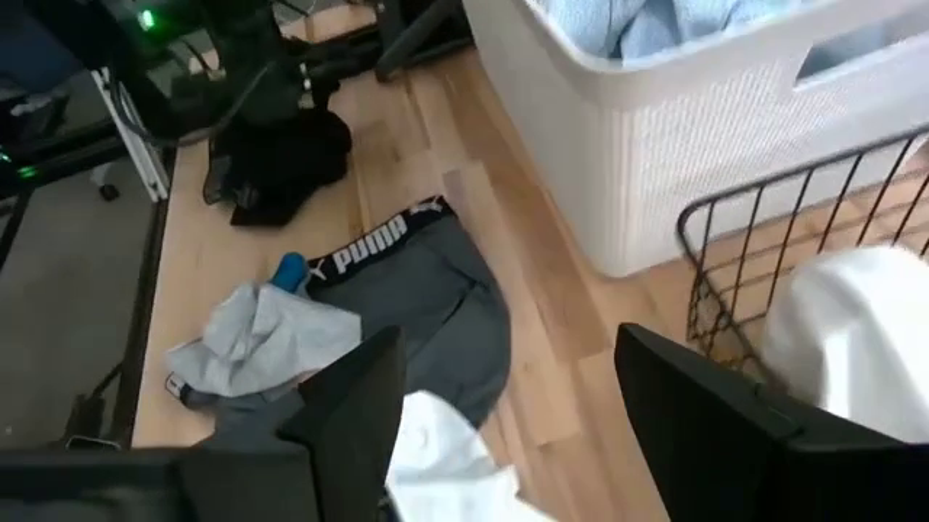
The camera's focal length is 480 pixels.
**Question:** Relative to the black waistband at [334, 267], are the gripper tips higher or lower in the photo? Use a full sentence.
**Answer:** The gripper tips are lower in the photo.

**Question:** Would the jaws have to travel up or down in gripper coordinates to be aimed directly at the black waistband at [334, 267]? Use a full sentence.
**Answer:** To aim directly at the black waistband at [334, 267], the end effector must shift, in its own frame, down.

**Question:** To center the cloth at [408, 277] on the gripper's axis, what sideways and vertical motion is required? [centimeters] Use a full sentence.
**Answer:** The in-plane displacement from the gripper axis to the cloth at [408, 277] amounts to 6.9 cm to the left and 10.0 cm down.

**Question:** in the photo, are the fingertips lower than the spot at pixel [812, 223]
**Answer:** Yes.

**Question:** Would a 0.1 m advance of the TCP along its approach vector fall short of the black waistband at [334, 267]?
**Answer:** yes

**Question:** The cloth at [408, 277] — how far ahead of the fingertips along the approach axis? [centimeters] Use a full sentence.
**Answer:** The remaining forward travel before the fingers are even with the cloth at [408, 277] is 28.5 cm.

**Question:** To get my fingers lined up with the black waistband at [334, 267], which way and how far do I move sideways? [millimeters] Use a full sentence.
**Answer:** For the fingers to line up with the black waistband at [334, 267], the hand should shift 140 mm to the left.

